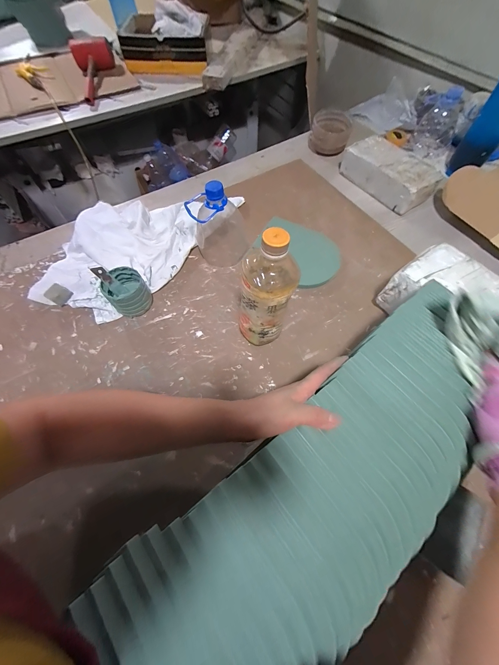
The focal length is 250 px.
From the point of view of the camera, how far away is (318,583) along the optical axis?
0.701 ft

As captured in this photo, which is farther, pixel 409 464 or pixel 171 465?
pixel 171 465

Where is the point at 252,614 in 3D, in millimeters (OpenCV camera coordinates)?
(3, 232, 208)

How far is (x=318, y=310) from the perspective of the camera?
0.46 m

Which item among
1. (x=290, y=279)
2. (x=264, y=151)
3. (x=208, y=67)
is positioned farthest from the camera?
(x=208, y=67)

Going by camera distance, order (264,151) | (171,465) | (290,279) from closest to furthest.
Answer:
(290,279), (171,465), (264,151)

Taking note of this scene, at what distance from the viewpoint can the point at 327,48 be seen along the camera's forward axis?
1009 millimetres

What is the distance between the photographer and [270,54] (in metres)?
1.07

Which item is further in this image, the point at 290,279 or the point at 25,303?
the point at 25,303

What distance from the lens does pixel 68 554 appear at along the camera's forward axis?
0.31 meters

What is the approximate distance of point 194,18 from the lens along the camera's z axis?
868mm

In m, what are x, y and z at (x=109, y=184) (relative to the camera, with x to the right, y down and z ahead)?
(-0.769, -0.812, 1.387)

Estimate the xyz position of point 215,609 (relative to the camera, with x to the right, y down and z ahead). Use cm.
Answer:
(-2.8, 22.9, 20.9)

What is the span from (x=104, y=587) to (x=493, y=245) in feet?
2.57

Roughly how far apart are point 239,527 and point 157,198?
69.7 cm

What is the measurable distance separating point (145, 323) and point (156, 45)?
114.9 cm

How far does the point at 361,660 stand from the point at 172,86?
4.920ft

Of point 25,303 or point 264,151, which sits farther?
point 264,151

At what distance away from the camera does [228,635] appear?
0.665 feet

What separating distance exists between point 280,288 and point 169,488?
11.75 inches

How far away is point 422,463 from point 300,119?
1533mm

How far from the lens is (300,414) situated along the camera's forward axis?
0.26 m

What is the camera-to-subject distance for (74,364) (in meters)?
0.42
